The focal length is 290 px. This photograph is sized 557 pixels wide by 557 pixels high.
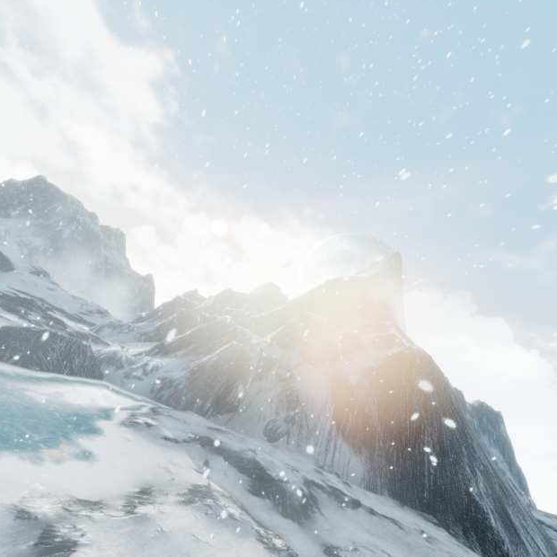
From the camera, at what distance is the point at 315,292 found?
46.1 meters

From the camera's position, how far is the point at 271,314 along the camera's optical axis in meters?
40.7

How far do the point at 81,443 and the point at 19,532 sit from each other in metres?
3.88

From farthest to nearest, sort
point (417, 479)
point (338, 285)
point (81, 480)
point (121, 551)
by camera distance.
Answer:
1. point (338, 285)
2. point (417, 479)
3. point (81, 480)
4. point (121, 551)

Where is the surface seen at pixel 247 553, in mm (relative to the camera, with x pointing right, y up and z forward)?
(-512, -4608, 4835)

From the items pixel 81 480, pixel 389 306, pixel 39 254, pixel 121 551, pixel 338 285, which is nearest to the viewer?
pixel 121 551

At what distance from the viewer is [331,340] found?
25.1 metres

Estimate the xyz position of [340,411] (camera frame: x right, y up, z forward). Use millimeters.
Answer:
(3979, -8593, 18573)

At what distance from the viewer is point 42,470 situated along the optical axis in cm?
544

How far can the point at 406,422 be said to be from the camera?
18.5 m

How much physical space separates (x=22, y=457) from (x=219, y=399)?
11.4 m

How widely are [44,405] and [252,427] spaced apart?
10072 mm

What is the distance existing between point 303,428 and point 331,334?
10399 mm

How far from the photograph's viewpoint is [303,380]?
800 inches

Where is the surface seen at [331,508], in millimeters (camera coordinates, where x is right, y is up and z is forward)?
(1784, -7782, 9771)

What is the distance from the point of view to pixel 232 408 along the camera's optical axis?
16476mm

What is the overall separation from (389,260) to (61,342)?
2036 inches

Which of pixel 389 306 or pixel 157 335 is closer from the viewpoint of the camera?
pixel 157 335

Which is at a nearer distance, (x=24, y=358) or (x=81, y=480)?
(x=81, y=480)

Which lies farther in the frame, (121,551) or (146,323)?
(146,323)

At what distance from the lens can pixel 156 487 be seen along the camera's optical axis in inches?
248

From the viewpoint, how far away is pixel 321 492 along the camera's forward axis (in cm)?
1046

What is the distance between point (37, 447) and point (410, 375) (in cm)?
2188
